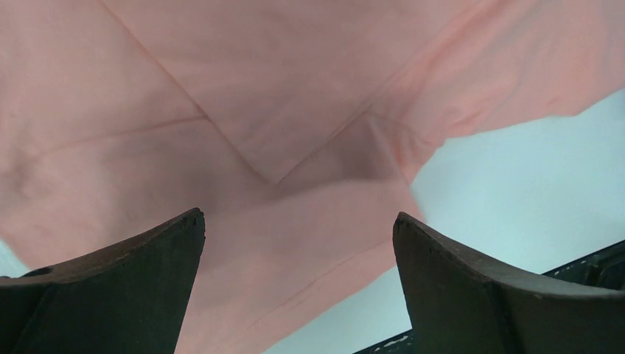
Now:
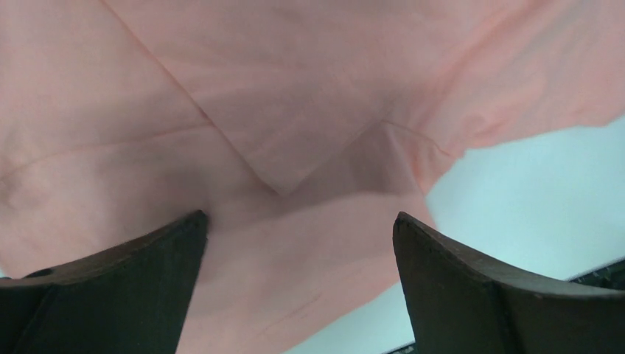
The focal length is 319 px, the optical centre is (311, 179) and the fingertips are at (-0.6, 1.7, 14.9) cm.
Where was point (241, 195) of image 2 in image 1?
[234, 182]
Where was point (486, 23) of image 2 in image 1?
[456, 21]
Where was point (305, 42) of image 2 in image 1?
[289, 40]
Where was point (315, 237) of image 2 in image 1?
[306, 223]
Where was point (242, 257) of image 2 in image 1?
[238, 243]
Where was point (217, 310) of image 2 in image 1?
[215, 299]
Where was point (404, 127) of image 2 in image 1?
[385, 118]
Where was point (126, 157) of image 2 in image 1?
[128, 148]
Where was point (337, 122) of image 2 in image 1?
[322, 114]
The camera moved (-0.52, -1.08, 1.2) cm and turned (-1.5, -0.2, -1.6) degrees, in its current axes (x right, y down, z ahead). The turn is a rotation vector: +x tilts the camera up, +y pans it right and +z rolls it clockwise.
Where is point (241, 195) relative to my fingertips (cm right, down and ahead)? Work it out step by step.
Same point in image 1: (234, 182)
Lens distortion: small
Corrected for the turn = (234, 182) rotated by (1.5, 0.2, 1.6) degrees = (235, 172)
Shift in y = 172 − 195 = -23 px
Pixels from centre = 172 − 179 = -7 px
Depth = (focal length × move down − pixels from centre × move ahead) ÷ shift = (319 × (-1.08) − (-7) × 1.2) ÷ (-23) = (-344.52 − (-8.4)) ÷ (-23) = -336.12 ÷ (-23) = 14.6 cm
Right of the camera = (x − centre x) × depth ÷ focal length = (241 − 311) × 14.6 ÷ 319 = -3.2 cm
Down from the camera = (y − centre y) × depth ÷ focal length = (195 − 179) × 14.6 ÷ 319 = 0.7 cm
From the fingertips = (right, down, depth) − fingertips = (-3.2, 0.7, 14.6) − (-0.6, 1.7, 14.9) = (-2.6, -1.0, -0.3) cm
Between the fingers? maybe
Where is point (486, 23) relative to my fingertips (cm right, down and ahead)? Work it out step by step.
Same point in image 1: (456, 21)
Lens distortion: small
Corrected for the turn = (456, 21) rotated by (1.5, 0.2, 1.6) degrees = (464, 14)
Shift in x = 464 − 486 = -22 px
Pixels from centre = 464 − 311 = 153 px
Depth = (focal length × move right − pixels from centre × move ahead) ÷ shift = (319 × (-0.52) − 153 × 1.2) ÷ (-22) = (-165.88 − 183.6) ÷ (-22) = -349.48 ÷ (-22) = 15.9 cm
Right of the camera = (x − centre x) × depth ÷ focal length = (486 − 311) × 15.9 ÷ 319 = 8.7 cm
Down from the camera = (y − centre y) × depth ÷ focal length = (23 − 179) × 15.9 ÷ 319 = -7.8 cm
From the fingertips = (right, down, depth) − fingertips = (8.7, -7.8, 15.9) − (-0.6, 1.7, 14.9) = (9.3, -9.5, 1.0) cm
Between the fingers? no
